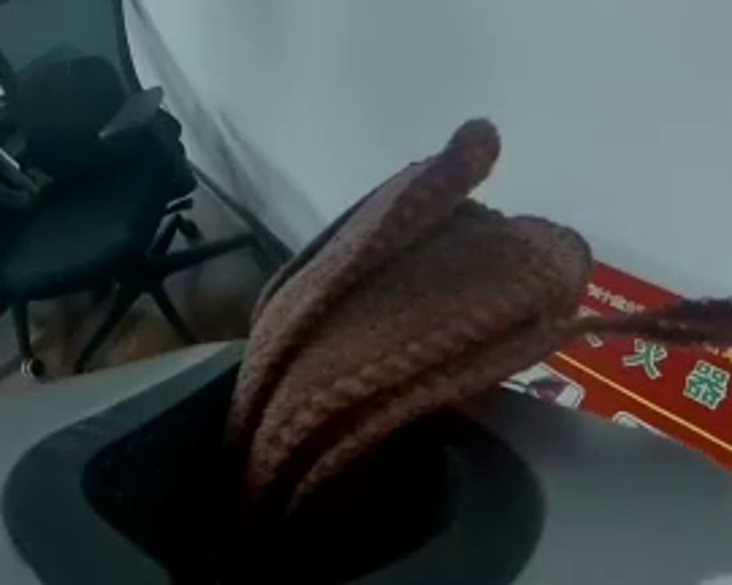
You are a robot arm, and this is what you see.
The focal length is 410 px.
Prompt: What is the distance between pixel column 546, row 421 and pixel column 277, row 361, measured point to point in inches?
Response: 2.1 in

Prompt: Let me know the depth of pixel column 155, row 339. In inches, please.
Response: 41.5 in

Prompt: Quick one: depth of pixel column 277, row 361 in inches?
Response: 3.3 in

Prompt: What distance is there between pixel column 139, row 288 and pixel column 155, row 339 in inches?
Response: 5.9 in

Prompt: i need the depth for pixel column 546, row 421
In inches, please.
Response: 3.1 in

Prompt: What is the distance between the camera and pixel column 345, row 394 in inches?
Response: 3.0 in

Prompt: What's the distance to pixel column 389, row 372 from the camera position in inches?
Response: 3.0 in

